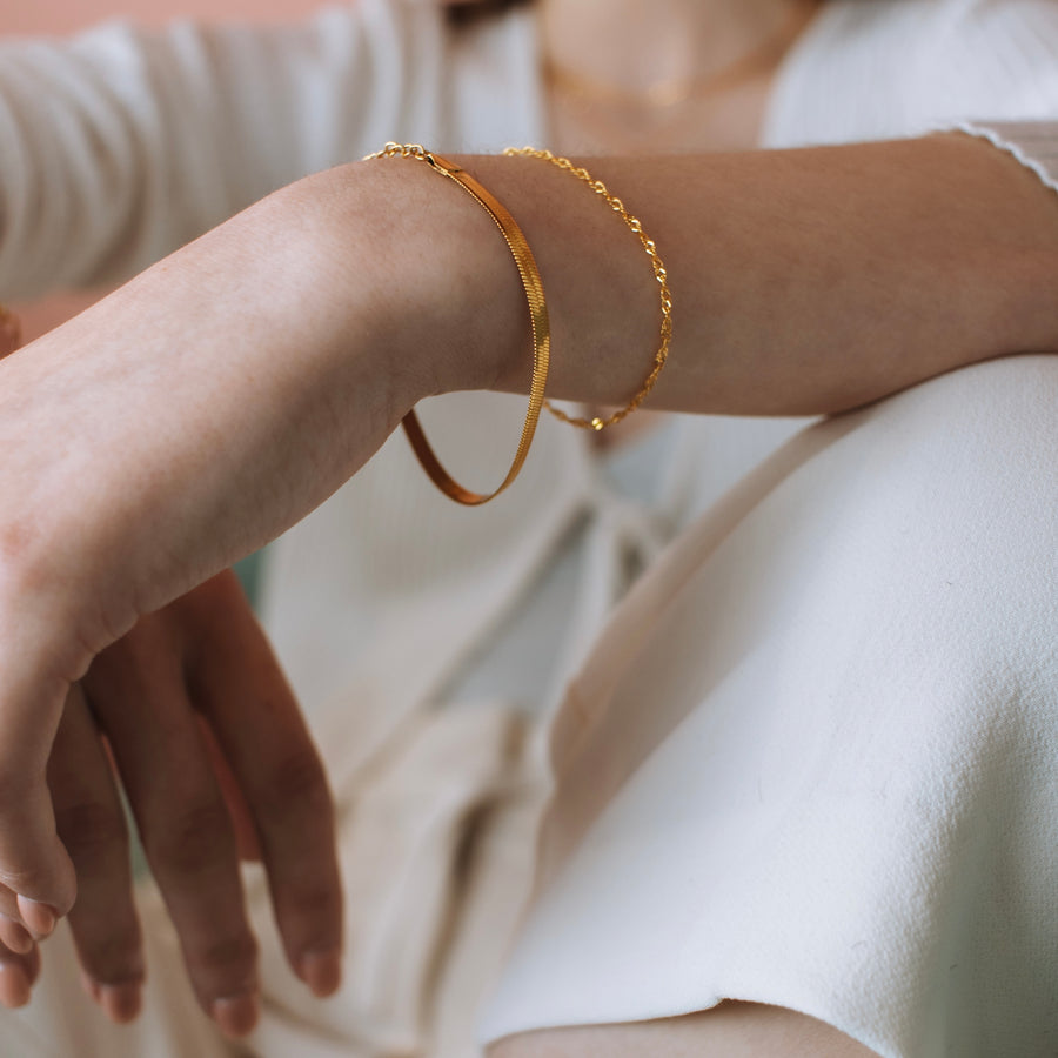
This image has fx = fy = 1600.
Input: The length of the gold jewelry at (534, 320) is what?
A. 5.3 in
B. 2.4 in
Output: B
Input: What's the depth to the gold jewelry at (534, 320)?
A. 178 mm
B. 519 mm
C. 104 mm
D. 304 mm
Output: D
